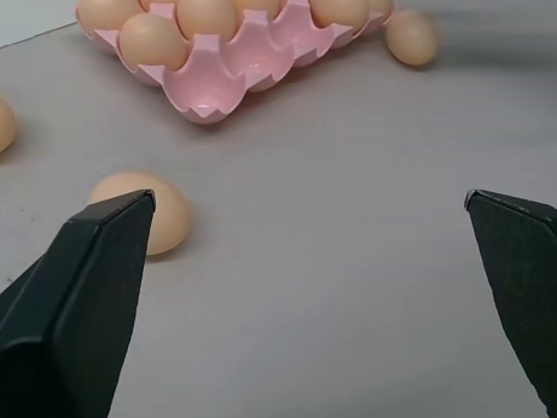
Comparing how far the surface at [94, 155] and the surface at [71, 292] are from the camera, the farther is the surface at [94, 155].
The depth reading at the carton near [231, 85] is 29.7cm.
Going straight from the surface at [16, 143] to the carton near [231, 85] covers 13.1cm.
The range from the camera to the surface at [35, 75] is 29.9cm.
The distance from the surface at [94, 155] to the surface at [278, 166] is 10.6cm.
